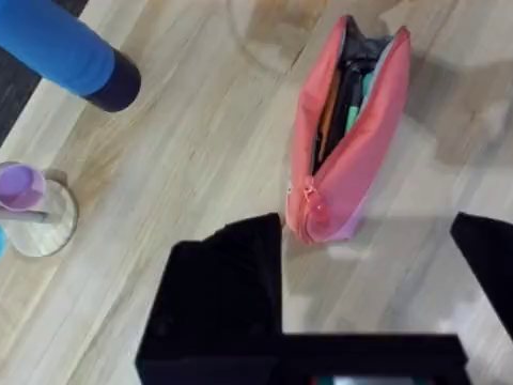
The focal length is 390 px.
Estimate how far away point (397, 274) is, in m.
0.413
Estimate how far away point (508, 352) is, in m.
0.382
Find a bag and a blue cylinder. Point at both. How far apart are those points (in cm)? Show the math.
Bag: at (328, 190), depth ≈ 35.5 cm
Blue cylinder: at (29, 26), depth ≈ 35.5 cm
Offset across the image ≈ 31.2 cm
Depth offset = 35.5 - 35.5 = 0.0 cm
Total distance = √(offset across the image² + depth offset²) = √(31.2² + 0.0²) = 31.2 cm
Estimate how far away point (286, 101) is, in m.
0.466
